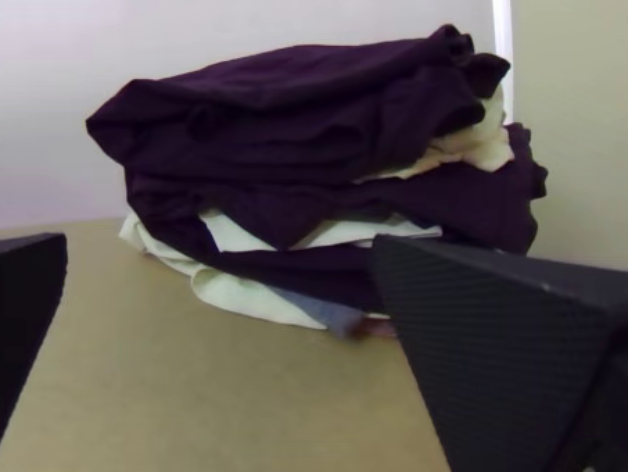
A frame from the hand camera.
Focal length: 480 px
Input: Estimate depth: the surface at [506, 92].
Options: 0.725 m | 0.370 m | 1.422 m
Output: 0.725 m
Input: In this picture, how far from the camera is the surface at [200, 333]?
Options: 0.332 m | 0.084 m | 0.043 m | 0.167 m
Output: 0.332 m
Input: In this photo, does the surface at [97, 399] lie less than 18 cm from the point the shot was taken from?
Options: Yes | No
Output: No
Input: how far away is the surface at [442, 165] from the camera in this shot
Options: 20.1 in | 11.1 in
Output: 11.1 in
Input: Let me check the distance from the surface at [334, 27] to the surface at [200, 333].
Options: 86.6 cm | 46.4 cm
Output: 46.4 cm
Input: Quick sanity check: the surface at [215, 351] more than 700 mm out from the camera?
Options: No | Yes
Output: No
